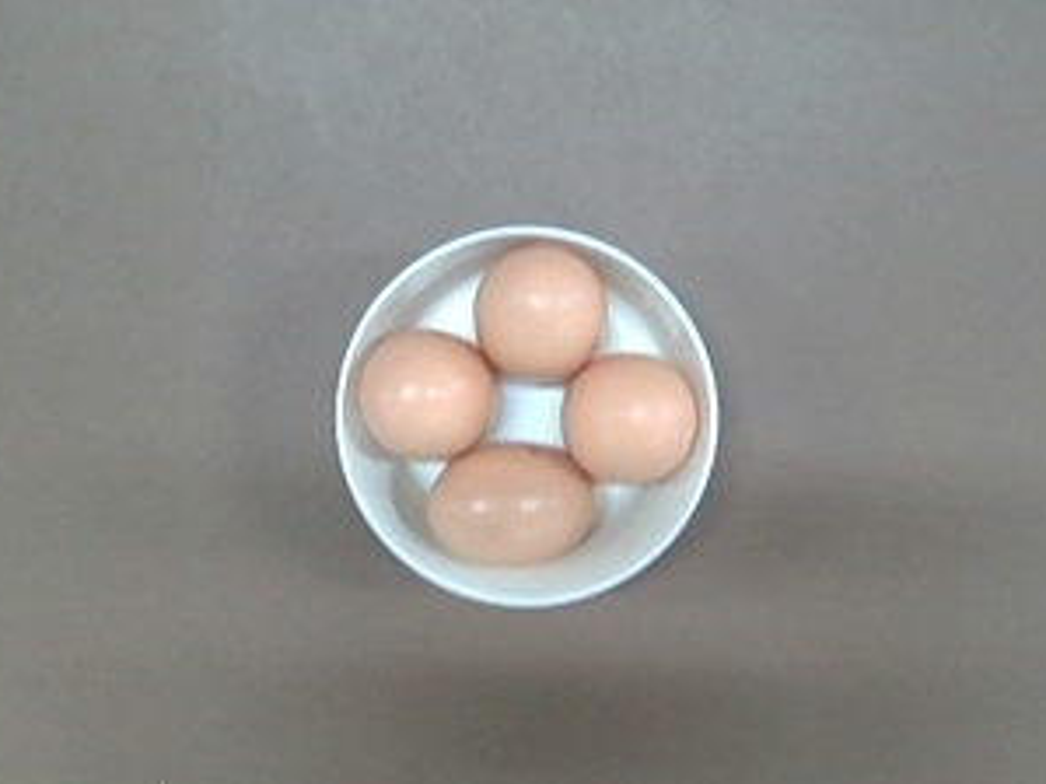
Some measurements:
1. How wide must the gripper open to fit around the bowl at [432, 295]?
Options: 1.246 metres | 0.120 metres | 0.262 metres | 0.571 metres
0.120 metres
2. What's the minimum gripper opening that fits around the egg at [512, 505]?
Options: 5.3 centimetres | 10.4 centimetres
5.3 centimetres
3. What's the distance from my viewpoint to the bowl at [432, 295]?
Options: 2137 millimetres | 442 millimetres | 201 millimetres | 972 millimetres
442 millimetres
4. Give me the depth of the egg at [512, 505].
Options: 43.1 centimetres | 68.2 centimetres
43.1 centimetres
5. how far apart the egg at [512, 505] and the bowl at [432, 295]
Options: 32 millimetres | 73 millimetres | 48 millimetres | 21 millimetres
73 millimetres
